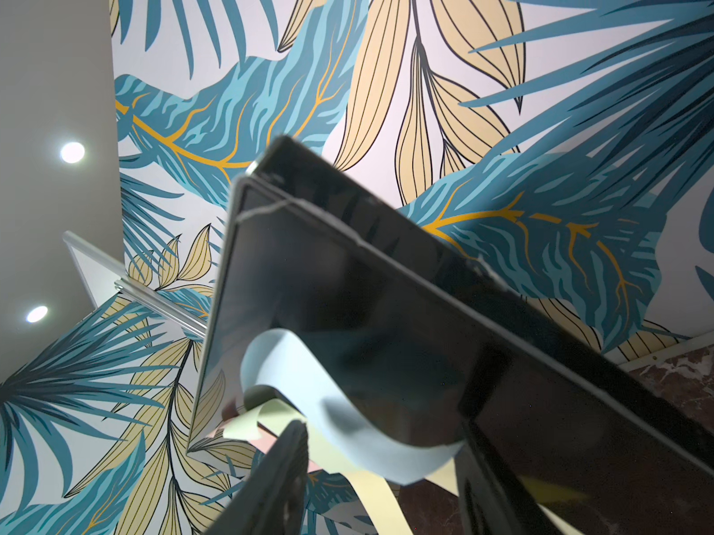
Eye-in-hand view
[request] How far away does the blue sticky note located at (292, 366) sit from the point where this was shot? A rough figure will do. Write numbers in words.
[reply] Ten centimetres
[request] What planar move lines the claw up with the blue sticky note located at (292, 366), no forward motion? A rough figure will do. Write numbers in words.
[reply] Left by three centimetres and up by two centimetres
